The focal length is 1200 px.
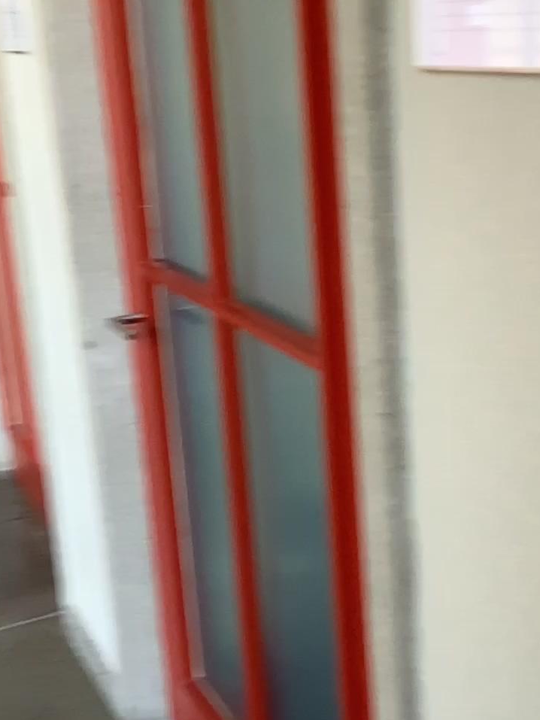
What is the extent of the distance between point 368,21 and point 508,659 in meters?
0.64

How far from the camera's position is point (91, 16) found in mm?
2225

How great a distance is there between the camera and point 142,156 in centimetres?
233

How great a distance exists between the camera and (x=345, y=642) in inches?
67.8

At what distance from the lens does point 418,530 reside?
4.37 feet

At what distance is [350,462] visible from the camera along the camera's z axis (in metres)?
1.58

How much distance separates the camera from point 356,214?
135cm

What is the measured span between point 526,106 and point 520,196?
0.08 meters

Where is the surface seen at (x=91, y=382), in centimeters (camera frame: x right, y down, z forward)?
(-39, 5, 258)

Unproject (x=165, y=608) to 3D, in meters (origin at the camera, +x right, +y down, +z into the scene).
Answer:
(-0.22, 0.53, 2.56)

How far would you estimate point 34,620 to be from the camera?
3238 mm

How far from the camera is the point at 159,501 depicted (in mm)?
2521

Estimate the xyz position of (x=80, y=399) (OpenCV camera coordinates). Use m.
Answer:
(-0.42, 0.09, 2.67)

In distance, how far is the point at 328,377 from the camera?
165 cm
